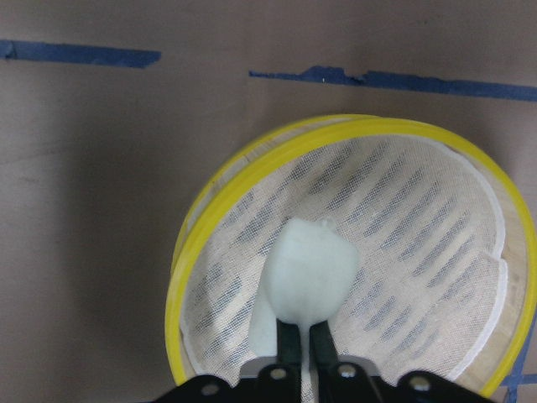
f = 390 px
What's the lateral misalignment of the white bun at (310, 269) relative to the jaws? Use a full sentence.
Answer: Laterally, the white bun at (310, 269) lies away from the gripper tips by 3 mm to the right.
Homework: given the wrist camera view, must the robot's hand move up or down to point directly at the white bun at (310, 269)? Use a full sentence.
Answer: For pointing at the white bun at (310, 269), the required shift in the wrist image is up.
